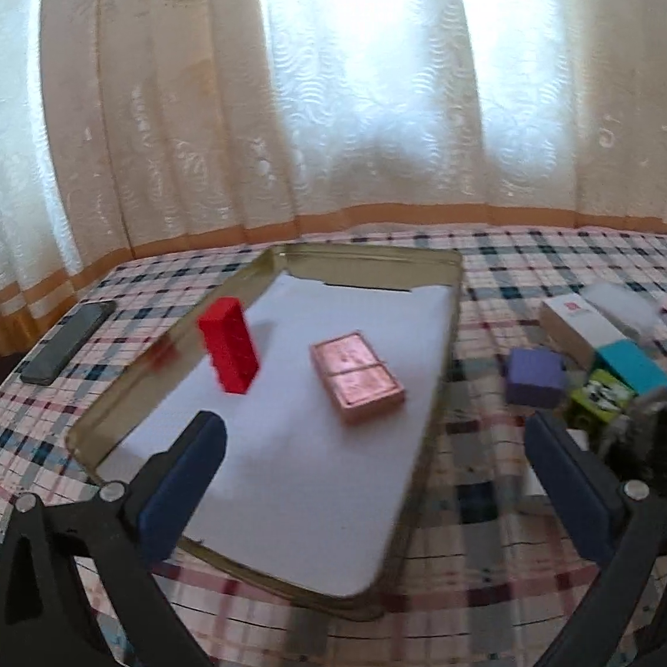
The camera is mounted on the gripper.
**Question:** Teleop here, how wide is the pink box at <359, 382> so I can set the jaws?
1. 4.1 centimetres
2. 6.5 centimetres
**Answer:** 1.

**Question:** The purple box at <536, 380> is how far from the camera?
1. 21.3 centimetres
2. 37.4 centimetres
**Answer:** 1.

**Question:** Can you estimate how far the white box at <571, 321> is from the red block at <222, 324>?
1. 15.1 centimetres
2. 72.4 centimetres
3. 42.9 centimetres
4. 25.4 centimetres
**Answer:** 4.

